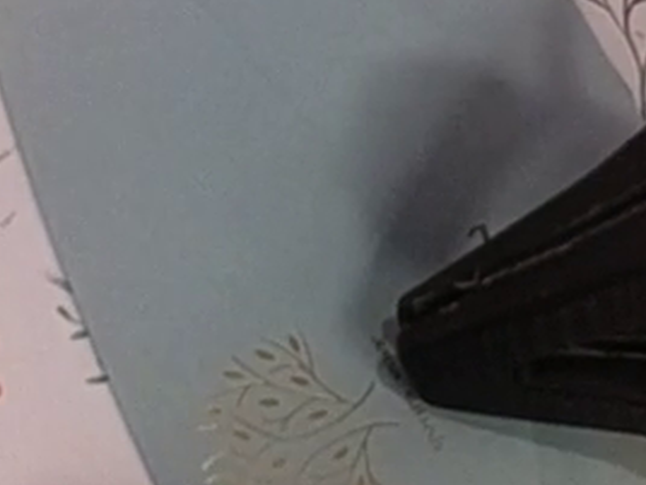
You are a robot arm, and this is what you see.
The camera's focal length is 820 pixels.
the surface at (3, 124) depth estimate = 11.2 cm
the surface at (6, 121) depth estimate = 11.2 cm
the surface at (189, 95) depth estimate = 12.3 cm
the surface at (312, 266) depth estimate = 12.1 cm
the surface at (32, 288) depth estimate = 10.6 cm
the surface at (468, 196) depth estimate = 13.4 cm
